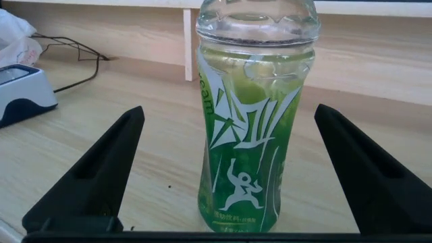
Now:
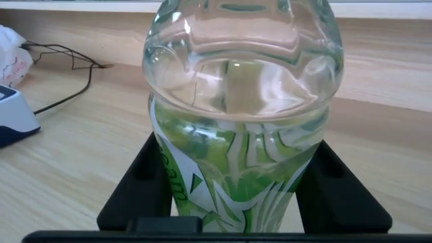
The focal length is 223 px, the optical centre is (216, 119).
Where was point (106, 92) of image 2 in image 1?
[114, 79]
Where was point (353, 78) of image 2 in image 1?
[338, 70]
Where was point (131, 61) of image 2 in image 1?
[135, 55]
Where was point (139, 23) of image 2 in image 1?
[145, 19]
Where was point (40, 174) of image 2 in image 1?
[63, 139]
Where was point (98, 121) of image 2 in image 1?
[110, 102]
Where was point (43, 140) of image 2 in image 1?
[61, 115]
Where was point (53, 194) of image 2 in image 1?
[78, 152]
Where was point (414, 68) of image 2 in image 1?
[387, 62]
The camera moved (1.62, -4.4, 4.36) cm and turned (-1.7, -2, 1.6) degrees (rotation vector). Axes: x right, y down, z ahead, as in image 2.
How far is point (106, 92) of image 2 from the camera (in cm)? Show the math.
Same point in image 1: (114, 79)
Lens distortion: small
Corrected for the turn = (114, 79) rotated by (1.7, 2, -1.6) degrees = (122, 76)
Parallax in x = 122 - 106 = 16 px
Pixels from centre = 122 - 216 = -94 px
Depth = (focal length * move right - pixels from centre * move ahead) / parallax = (223 * 1.62 - (-94) * 4.36) / 16 = (361.26 - (-409.84)) / 16 = 771.1 / 16 = 48.2 cm
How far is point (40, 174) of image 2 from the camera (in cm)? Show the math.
Same point in image 1: (63, 139)
Lens distortion: small
Corrected for the turn = (63, 139) rotated by (1.7, 2, -1.6) degrees = (75, 136)
Parallax in y = 136 - 174 = -38 px
Pixels from centre = 136 - 119 = 17 px
Depth = (focal length * move down - pixels from centre * move ahead) / parallax = (223 * (-4.4) - 17 * 4.36) / (-38) = (-981.2 - 74.12) / (-38) = -1055.32 / (-38) = 27.8 cm
